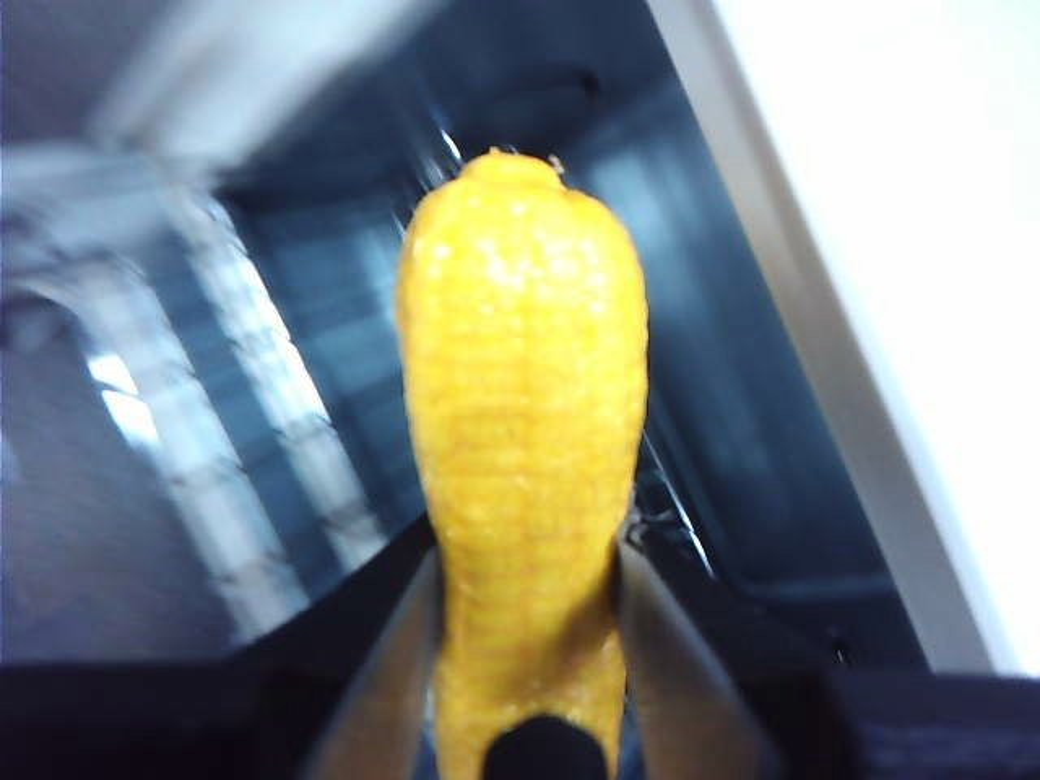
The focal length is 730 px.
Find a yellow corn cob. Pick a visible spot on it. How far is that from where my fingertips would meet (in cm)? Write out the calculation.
Where the fingertips would meet: pixel (532, 529), depth ≈ 13.4 cm
Yellow corn cob: pixel (522, 301), depth ≈ 9.9 cm
Ahead = object depth − fingertip depth = 9.9 − 13.4 = -3.5 cm
Right of the fingertips ≈ -0.1 cm
Down from the fingertips ≈ -3.8 cm
Straight-line distance = √(ahead² + right² + down²) = √((-3.5)² + (-0.1)² + (-3.8)²) = 5.2 cm
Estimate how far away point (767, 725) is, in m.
0.08
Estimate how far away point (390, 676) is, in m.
0.10
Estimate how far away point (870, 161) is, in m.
0.13
